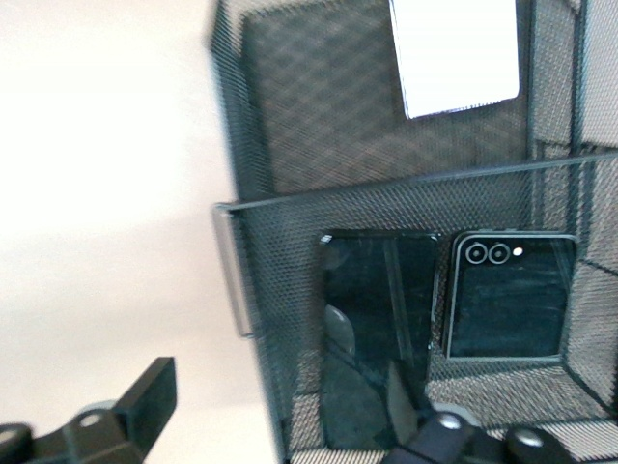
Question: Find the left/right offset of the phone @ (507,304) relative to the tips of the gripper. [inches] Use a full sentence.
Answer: The off-center distance of the phone @ (507,304) from the gripper centerline is 5.1 in to the right.

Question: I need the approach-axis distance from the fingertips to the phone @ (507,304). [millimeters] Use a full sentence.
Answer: To be level with the phone @ (507,304), the gripper must still advance 62 mm.

